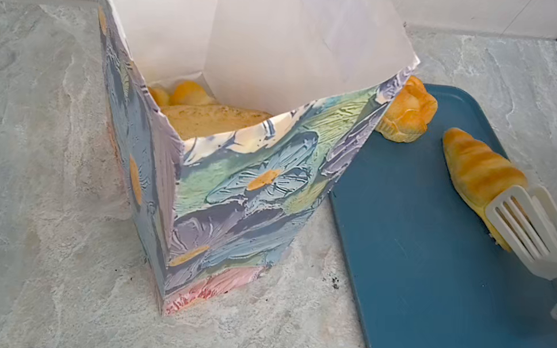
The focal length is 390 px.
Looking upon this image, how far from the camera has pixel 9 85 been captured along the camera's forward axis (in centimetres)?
40.4

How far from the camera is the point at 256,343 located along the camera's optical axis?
361 mm

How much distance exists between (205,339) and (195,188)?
23.6 centimetres

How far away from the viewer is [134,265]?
35.7 cm

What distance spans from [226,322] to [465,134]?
399mm

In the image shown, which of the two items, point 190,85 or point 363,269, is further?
point 363,269

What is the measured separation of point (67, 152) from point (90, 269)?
0.406 ft

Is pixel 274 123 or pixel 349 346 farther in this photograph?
pixel 349 346

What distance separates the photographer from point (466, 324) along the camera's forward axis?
43.8cm

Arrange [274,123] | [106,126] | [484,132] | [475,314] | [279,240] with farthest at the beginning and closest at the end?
1. [484,132]
2. [475,314]
3. [106,126]
4. [279,240]
5. [274,123]

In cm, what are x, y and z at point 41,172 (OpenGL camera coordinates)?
(-24.4, 0.1, -36.9)

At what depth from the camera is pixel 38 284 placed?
0.324 m

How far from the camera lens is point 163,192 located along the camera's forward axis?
182 mm

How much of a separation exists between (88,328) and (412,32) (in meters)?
0.639

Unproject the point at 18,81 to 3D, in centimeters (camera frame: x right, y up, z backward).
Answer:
(-30.3, 10.0, -40.9)

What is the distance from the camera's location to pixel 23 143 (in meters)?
0.377

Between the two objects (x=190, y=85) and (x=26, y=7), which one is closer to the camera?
(x=190, y=85)

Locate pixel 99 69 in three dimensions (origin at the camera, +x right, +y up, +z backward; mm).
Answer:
(-225, 121, -451)

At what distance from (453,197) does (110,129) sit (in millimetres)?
427

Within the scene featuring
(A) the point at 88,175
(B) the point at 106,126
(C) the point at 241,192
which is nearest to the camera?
(C) the point at 241,192

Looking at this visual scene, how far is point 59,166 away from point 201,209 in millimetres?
279

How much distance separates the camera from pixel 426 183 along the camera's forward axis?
0.519m

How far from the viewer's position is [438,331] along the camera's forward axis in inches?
16.74
